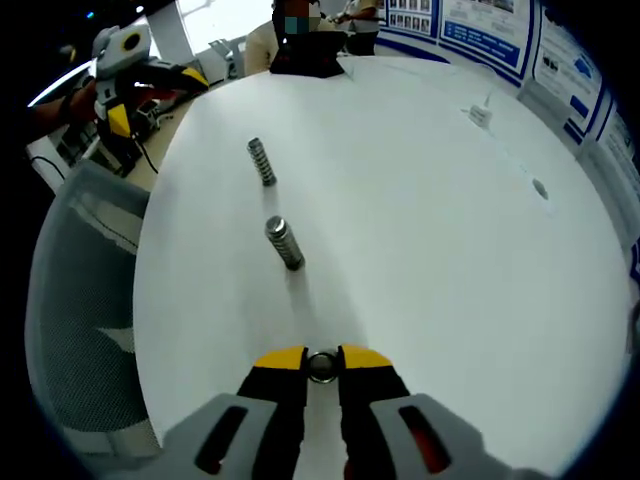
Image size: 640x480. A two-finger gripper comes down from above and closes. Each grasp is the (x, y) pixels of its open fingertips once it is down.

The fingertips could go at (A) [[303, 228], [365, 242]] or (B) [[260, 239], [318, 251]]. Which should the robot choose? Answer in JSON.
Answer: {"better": "B", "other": "finger_hits_object"}

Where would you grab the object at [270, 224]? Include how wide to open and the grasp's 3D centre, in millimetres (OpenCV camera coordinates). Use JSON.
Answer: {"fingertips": [[264, 260], [309, 236]], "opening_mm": 37, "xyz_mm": [-26, 1, 148]}

